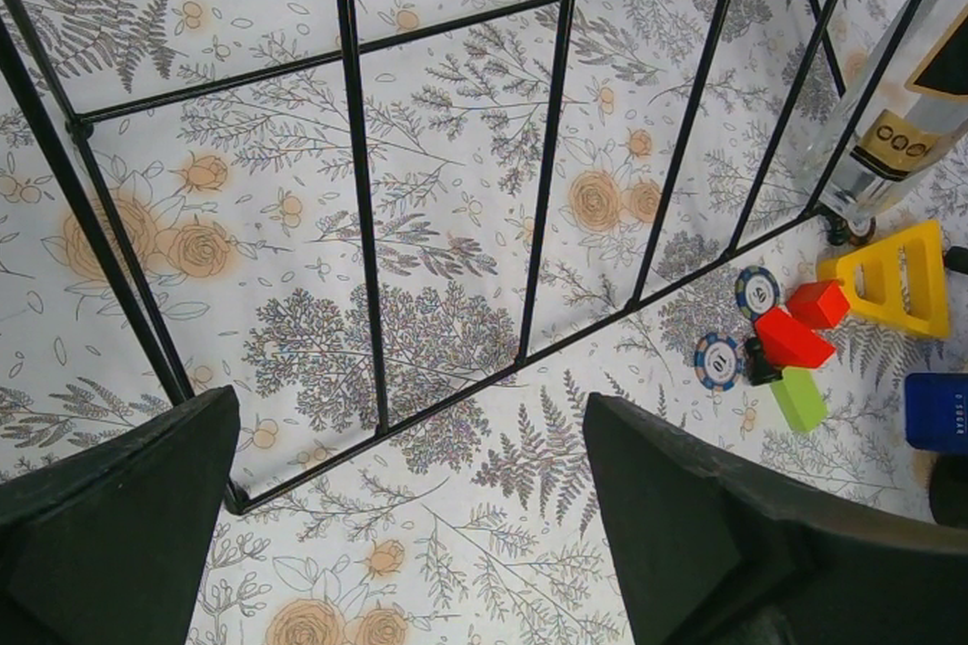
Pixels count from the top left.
The horizontal direction the green block at x=801, y=403 must move in the image to reach the bottle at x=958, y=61 is right.
If the red block at x=797, y=349 were picked up and set down at the bottle, it would have traveled across the image to the right.
The direction the yellow triangle must move sideways to be horizontally centred in the image is left.
